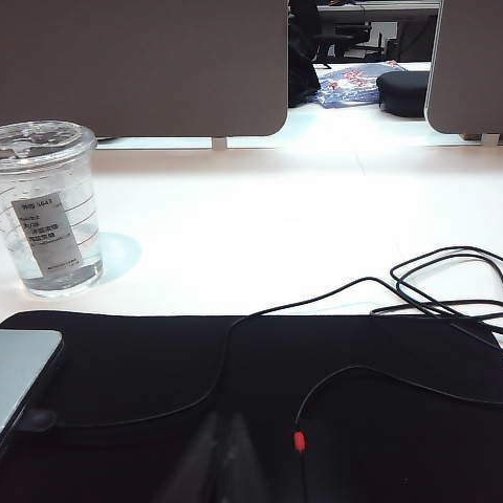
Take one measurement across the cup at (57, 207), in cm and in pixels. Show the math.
Physical size: about 13.8 cm
Edges: (13, 123), (96, 280)
Size in pixels = sqrt((96 - 13)^2 + (280 - 123)^2) = 178 px
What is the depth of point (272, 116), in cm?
67.9
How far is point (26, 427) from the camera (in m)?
0.255
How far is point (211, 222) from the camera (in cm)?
50.5
